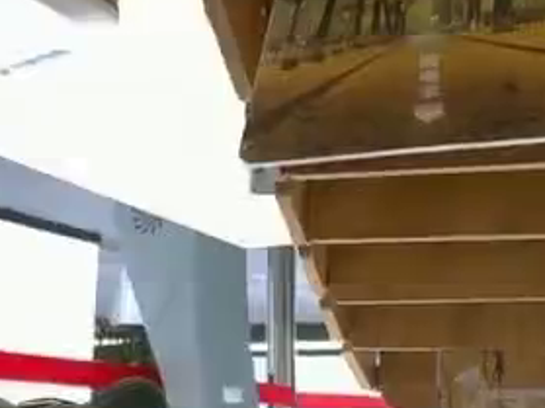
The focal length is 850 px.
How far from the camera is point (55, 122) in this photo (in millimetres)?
415

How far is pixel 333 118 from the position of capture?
12.0 cm

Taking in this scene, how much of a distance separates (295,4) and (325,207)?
0.068 m

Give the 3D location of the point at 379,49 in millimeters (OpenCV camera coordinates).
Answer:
(16, -23, 127)

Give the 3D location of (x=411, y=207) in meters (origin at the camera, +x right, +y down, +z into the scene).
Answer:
(0.031, 0.001, 0.192)

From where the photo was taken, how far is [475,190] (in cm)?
19.0

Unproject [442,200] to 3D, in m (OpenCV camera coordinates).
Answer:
(0.038, -0.001, 0.191)

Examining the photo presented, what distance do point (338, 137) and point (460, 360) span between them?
5.17 inches

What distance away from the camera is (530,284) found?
8.03 inches

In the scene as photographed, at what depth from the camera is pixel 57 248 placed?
3995 millimetres

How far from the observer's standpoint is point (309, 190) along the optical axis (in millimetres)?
201

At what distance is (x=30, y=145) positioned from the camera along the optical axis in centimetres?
44.9

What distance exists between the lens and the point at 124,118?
41.3 centimetres

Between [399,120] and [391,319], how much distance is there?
12.9 centimetres

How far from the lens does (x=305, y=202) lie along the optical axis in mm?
198
